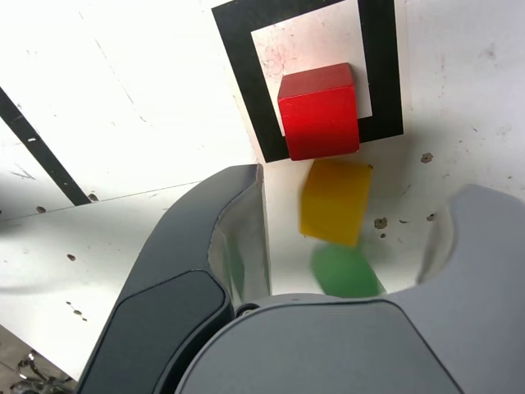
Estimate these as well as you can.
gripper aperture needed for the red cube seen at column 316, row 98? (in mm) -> About 39mm
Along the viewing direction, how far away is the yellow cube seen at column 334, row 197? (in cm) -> About 21.1cm
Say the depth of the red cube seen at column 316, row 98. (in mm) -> About 167mm
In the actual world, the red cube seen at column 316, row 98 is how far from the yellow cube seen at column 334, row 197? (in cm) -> About 7.1cm
